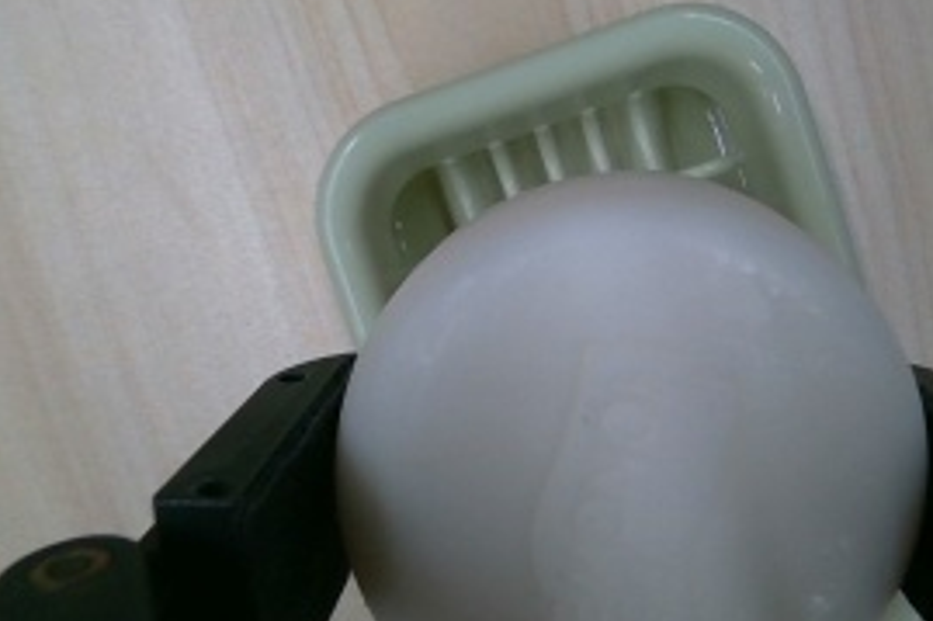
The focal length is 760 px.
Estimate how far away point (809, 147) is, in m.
0.123
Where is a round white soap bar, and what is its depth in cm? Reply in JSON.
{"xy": [632, 435], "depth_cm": 7.0}
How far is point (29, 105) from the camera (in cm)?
15.6
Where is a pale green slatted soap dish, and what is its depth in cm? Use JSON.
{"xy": [626, 105], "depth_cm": 14.0}
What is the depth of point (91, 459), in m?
0.165
